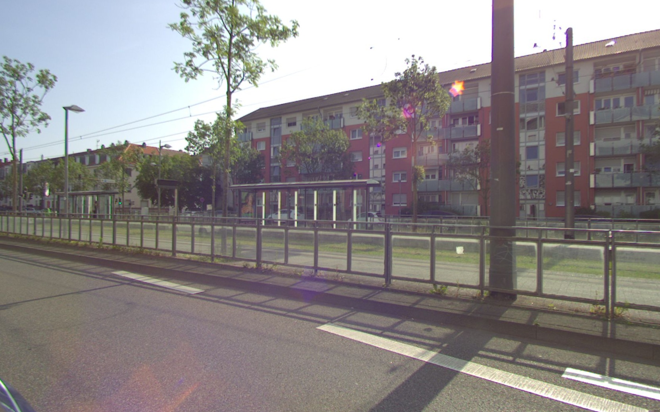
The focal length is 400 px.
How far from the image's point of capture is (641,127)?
3232 cm

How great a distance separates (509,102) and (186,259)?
7275 millimetres

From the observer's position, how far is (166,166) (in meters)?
52.9

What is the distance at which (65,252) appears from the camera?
11.5 meters

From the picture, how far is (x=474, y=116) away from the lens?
40.8 meters

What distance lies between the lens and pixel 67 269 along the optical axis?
29.8 ft

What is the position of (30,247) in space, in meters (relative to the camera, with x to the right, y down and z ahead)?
(-9.92, 1.33, 12.97)

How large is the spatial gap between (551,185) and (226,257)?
116 ft

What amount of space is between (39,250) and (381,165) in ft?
134

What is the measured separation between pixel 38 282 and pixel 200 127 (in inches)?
798

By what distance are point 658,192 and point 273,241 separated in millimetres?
32434

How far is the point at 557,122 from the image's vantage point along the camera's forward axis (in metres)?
35.6

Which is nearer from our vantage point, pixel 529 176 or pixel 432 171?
pixel 529 176

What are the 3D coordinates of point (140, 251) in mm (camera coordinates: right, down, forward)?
(-4909, 1141, 10169)

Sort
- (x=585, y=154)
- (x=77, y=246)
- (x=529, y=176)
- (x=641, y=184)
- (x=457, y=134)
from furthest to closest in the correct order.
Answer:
(x=457, y=134), (x=529, y=176), (x=585, y=154), (x=641, y=184), (x=77, y=246)

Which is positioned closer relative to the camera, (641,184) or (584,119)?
(641,184)

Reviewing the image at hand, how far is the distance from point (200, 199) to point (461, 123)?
42.8m

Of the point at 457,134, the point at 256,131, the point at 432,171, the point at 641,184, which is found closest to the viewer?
the point at 641,184

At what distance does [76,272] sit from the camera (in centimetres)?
881

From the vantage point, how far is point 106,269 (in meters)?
9.20

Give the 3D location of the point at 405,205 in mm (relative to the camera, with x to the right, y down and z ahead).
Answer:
(8377, -124, 44366)

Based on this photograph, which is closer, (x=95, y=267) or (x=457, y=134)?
(x=95, y=267)

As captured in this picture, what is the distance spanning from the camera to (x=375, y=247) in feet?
53.6
